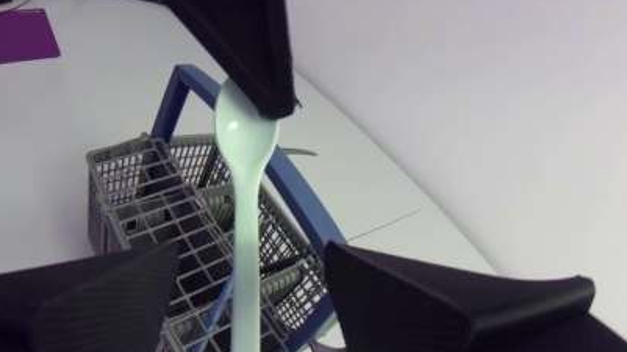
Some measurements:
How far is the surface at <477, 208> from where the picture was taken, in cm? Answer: It's about 68.7 cm away.
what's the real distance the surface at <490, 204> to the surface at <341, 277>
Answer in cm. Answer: Best guess: 66.8 cm.
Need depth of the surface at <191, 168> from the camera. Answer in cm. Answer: It's 37.0 cm away.
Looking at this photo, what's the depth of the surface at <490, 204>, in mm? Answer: It's about 668 mm away.
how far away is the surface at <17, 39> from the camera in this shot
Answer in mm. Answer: Close to 465 mm.
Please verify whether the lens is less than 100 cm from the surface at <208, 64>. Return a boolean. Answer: true
